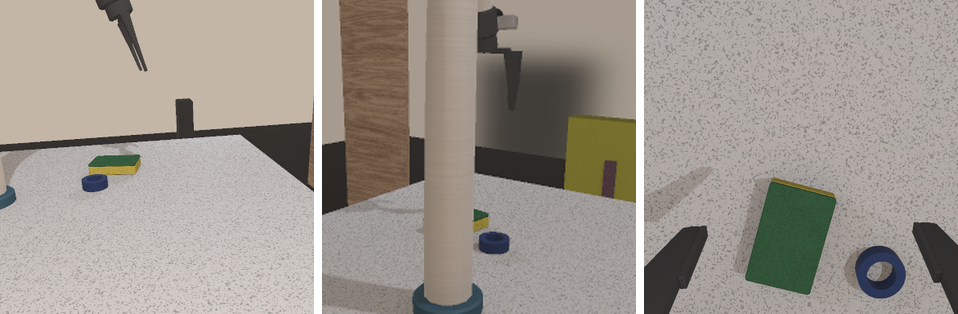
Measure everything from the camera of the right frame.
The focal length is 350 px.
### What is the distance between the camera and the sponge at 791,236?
The sponge at 791,236 sits about 35.1 cm away.

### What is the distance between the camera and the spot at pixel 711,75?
The spot at pixel 711,75 sits about 35.8 cm away.

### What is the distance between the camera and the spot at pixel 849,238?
The spot at pixel 849,238 sits about 37.8 cm away.

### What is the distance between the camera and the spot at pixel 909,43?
The spot at pixel 909,43 sits about 35.0 cm away.

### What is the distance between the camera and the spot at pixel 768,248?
The spot at pixel 768,248 sits about 35.3 cm away.

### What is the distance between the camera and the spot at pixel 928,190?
The spot at pixel 928,190 sits about 36.9 cm away.

